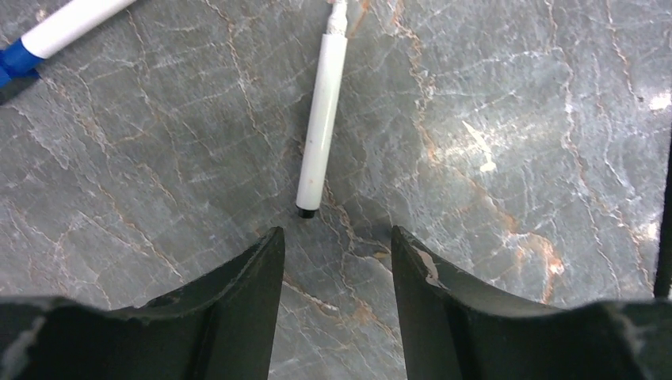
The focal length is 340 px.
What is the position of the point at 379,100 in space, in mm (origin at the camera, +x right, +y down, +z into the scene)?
(14, -35, 131)

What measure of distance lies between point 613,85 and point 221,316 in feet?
0.496

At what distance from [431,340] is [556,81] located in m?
0.106

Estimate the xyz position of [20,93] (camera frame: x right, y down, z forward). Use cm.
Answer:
(-12.9, -3.9, 13.7)

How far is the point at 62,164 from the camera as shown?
14.7 cm

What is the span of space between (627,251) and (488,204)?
0.067m

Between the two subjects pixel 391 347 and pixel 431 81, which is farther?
pixel 391 347

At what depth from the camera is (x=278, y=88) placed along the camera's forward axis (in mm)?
132

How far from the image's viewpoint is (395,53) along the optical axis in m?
0.125

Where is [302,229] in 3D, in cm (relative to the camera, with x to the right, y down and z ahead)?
(-1.7, 1.7, 15.3)

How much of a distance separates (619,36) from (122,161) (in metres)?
0.198

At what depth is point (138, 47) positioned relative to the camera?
128 mm

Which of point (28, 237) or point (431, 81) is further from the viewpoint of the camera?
point (28, 237)

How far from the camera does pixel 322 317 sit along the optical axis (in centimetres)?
17.1

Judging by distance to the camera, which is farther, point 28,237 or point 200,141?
point 28,237

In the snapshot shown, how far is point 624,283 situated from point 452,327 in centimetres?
14.2

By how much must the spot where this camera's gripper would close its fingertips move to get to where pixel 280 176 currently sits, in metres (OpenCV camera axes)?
(-0.024, -0.025, -0.005)

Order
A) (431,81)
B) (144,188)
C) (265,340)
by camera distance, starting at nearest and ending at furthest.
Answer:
1. (265,340)
2. (431,81)
3. (144,188)

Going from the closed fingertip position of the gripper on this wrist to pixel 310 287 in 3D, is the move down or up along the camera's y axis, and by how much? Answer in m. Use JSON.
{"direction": "down", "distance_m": 0.028}

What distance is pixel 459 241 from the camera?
0.498ft

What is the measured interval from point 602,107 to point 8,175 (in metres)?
0.249

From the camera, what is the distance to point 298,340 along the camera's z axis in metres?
0.177

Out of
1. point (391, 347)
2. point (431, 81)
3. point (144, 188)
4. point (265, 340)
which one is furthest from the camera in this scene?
point (391, 347)

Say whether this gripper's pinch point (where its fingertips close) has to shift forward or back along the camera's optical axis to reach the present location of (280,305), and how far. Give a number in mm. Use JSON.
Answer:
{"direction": "forward", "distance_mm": 20}

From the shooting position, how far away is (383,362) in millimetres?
180

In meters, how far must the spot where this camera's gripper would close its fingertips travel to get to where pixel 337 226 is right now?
0.004

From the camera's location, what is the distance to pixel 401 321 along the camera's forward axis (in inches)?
4.83
